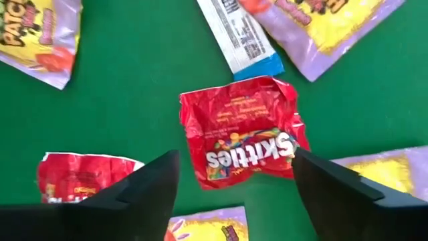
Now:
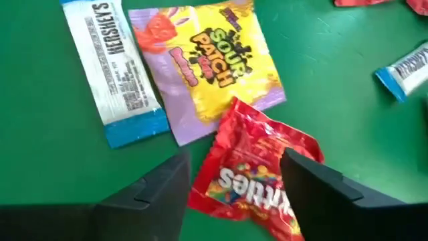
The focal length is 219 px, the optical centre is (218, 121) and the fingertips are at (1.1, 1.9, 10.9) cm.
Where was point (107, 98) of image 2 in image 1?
[232, 51]
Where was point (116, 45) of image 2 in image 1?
[231, 4]
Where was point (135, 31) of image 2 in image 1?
out of view
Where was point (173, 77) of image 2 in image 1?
[286, 24]
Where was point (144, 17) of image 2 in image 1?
out of view
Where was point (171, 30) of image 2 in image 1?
out of view
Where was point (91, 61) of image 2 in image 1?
[216, 23]
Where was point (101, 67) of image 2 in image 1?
[224, 26]
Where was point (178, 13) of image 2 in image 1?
out of view
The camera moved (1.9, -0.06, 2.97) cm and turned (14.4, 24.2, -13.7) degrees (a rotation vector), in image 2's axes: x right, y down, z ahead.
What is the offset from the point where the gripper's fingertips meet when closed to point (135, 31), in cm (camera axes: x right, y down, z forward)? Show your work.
Same point in image 1: out of view, so can't triangulate
Depth by eye ≈ 12.2 cm
Right of the camera = (x - centre x) · depth / focal length = (135 - 218) · 12.2 / 219 = -4.6 cm
Down from the camera = (y - centre y) · depth / focal length = (31 - 121) · 12.2 / 219 = -5.0 cm
Offset = (right, down, depth) - fingertips = (-4.6, -5.0, 12.2) - (1.1, 1.9, 10.9) = (-5.7, -6.9, 1.3) cm
Between the fingers? no
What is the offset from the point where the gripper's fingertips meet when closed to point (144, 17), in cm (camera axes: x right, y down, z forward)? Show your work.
Same point in image 1: out of view, so can't triangulate
Depth by eye ≈ 12.5 cm
Right of the camera = (x - centre x) · depth / focal length = (144 - 218) · 12.5 / 219 = -4.2 cm
Down from the camera = (y - centre y) · depth / focal length = (17 - 121) · 12.5 / 219 = -5.9 cm
Offset = (right, down, depth) - fingertips = (-4.2, -5.9, 12.5) - (1.1, 1.9, 10.9) = (-5.3, -7.8, 1.6) cm
Between the fingers? no
